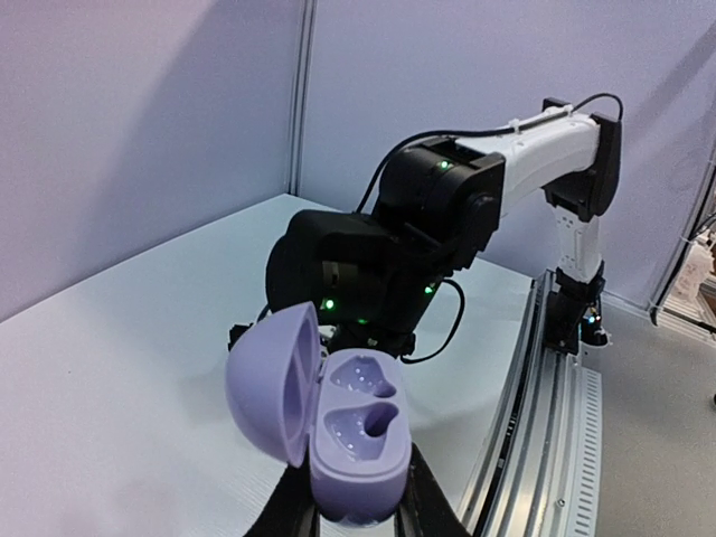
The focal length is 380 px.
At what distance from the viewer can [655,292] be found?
70.5 cm

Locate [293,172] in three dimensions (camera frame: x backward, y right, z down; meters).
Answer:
(-1.076, -0.178, -0.263)

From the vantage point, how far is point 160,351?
18.67 inches

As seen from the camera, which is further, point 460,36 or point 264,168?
point 264,168

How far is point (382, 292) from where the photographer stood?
23.7cm

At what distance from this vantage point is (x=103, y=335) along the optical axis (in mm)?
478

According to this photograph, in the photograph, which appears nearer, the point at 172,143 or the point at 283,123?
the point at 172,143

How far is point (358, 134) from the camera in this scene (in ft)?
3.09

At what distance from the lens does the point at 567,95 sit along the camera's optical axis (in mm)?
663

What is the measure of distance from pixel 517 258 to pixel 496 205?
70.0 centimetres

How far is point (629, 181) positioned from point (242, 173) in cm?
90.4

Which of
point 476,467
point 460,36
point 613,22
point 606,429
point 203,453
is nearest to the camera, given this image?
point 203,453

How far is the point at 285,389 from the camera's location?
0.241ft

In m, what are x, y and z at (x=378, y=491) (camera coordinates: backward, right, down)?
(-0.065, 0.005, 0.044)

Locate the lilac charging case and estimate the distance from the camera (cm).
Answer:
[352, 437], 7.5 cm

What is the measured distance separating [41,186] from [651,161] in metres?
1.15

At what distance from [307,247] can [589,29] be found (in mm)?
786

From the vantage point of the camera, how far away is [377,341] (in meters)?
0.27
